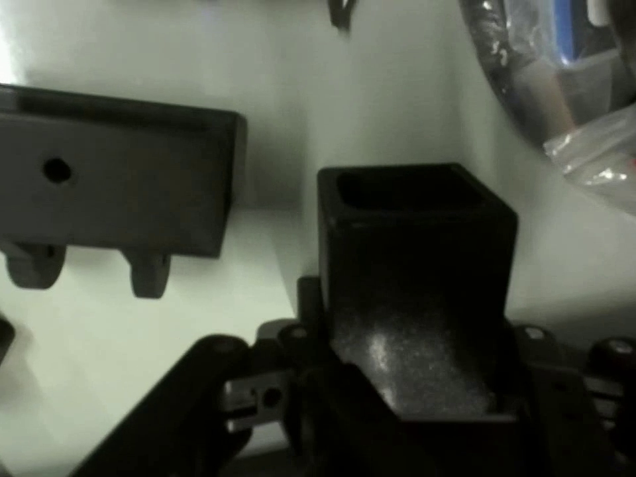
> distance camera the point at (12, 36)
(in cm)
Approximately 12.5 cm
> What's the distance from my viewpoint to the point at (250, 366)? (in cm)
Approximately 11.8 cm
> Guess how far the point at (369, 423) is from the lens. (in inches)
Approximately 3.4 in
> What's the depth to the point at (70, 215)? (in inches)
Approximately 4.3 in
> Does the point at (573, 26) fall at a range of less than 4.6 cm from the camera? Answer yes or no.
No
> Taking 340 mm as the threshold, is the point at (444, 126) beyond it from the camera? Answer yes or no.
No
